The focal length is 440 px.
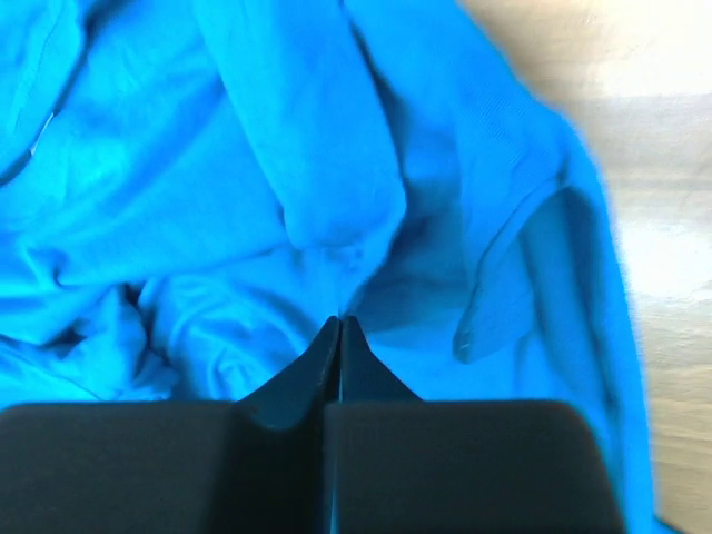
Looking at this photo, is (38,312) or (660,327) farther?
(38,312)

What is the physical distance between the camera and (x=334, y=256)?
0.561ft

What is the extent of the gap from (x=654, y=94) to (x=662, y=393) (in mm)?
107

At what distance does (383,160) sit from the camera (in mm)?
153

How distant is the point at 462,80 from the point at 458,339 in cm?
9.4

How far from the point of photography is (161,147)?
0.613 feet

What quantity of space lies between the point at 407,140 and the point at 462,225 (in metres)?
0.035

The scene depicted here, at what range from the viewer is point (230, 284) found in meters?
0.191

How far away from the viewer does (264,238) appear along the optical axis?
18.2cm

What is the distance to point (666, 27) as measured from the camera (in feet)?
0.406

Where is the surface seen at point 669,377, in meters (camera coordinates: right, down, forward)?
(0.114, 0.039, 0.159)

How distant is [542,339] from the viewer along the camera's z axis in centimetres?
16.5

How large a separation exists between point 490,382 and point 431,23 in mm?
135

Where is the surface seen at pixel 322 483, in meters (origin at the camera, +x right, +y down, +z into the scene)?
(-0.005, 0.029, 0.060)

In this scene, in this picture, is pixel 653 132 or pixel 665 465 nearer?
pixel 653 132

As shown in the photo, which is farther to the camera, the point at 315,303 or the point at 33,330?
the point at 33,330

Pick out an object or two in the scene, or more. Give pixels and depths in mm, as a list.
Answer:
- shirt (334,167): 156 mm

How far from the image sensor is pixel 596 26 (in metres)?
0.129
